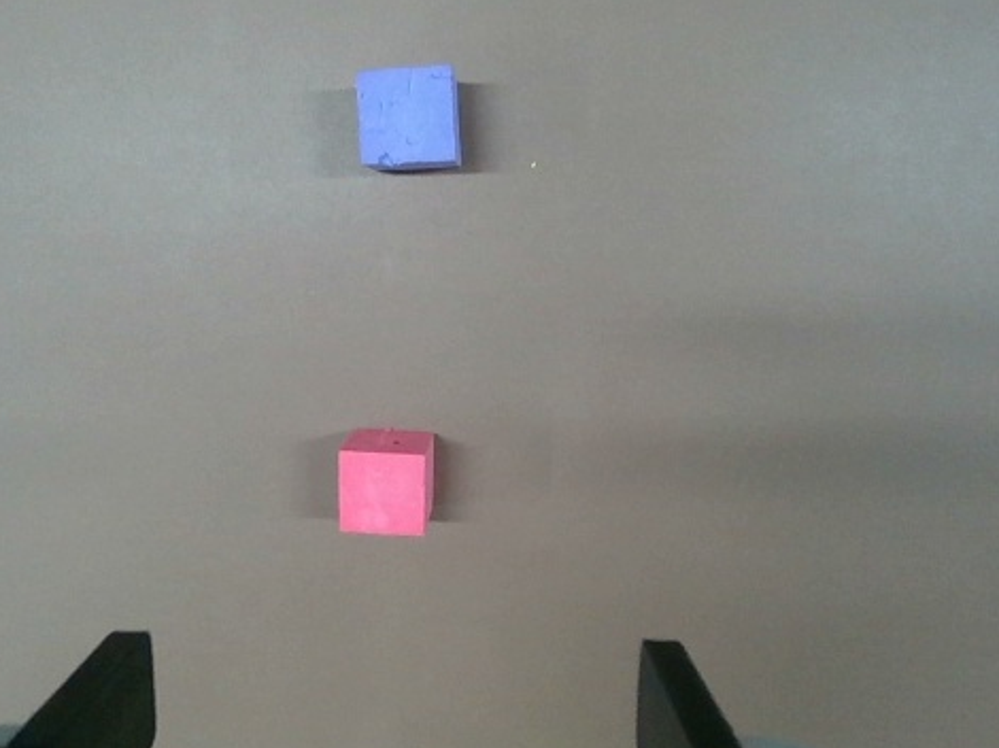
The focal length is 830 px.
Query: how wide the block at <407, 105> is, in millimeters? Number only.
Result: 62
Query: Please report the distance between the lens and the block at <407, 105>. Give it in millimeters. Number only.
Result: 519
